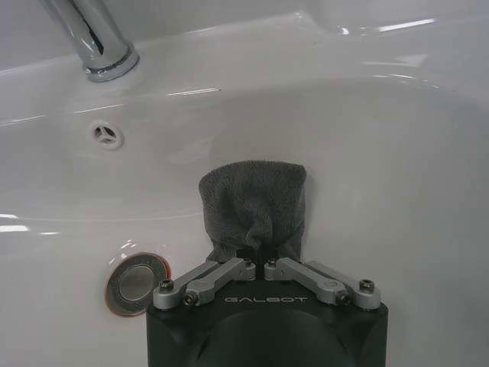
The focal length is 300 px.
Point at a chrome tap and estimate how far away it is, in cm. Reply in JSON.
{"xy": [108, 55], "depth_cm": 24.5}
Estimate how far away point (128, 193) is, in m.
0.283
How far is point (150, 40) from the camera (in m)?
0.276
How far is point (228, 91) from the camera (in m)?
0.217
